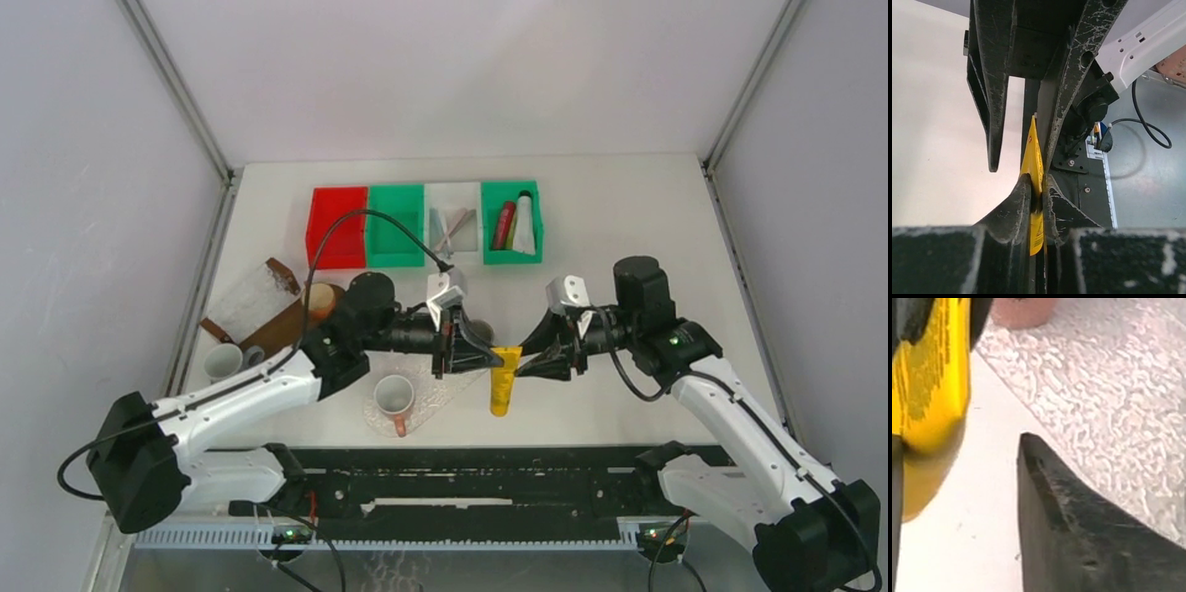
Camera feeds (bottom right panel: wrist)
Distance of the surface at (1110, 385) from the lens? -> ~39.4 cm
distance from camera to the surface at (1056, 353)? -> ~40.3 cm
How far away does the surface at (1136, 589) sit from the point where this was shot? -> ~6.6 cm
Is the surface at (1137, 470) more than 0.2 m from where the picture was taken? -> yep
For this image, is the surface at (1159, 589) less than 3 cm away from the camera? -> nope
